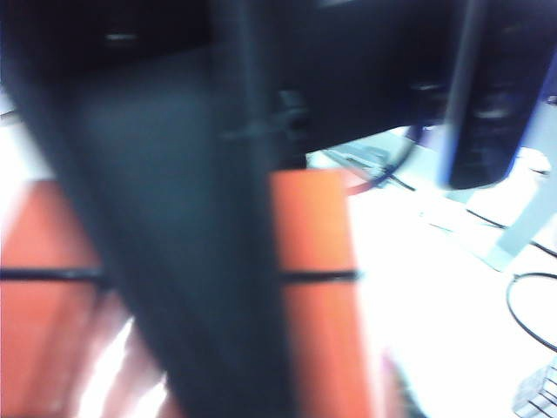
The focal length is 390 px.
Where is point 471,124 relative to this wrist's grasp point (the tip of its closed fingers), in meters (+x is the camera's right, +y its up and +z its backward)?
(0.069, 0.064, -0.032)

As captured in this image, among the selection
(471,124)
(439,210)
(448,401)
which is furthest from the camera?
(439,210)

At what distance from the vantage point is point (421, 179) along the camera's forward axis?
2.380 feet

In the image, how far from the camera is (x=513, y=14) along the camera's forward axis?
0.099 m

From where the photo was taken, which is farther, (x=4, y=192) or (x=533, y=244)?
(x=533, y=244)

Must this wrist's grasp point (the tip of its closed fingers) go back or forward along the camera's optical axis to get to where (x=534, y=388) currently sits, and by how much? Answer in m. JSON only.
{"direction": "forward", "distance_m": 0.346}

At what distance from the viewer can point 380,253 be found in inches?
23.26

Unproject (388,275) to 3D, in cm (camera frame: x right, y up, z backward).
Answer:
(14.9, -9.6, -56.1)

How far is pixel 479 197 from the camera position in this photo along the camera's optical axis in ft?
2.521

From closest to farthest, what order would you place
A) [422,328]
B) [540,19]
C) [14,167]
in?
[540,19]
[422,328]
[14,167]

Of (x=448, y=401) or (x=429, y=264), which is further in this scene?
(x=429, y=264)

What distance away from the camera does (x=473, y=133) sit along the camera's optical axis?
5.12 inches

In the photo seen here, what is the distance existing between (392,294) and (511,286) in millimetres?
211

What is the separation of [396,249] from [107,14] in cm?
58.2

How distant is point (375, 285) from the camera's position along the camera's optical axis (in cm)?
54.2

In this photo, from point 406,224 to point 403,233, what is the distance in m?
0.028

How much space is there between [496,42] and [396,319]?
1.485ft

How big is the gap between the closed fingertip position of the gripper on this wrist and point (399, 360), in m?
0.419

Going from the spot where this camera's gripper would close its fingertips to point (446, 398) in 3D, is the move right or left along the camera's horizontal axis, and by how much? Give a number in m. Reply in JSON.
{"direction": "right", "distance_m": 0.189}

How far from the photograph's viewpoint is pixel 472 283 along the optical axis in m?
0.591

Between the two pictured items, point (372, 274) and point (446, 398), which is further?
point (372, 274)

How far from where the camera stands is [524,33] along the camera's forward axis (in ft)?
0.335

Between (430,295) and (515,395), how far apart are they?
14.8 cm

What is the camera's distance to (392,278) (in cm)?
55.9

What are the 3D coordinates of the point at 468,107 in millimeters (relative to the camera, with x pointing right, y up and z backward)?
(57, 31, -123)

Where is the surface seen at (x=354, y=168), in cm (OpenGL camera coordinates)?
(13.2, 7.3, -73.2)

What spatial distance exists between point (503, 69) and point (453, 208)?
610 mm
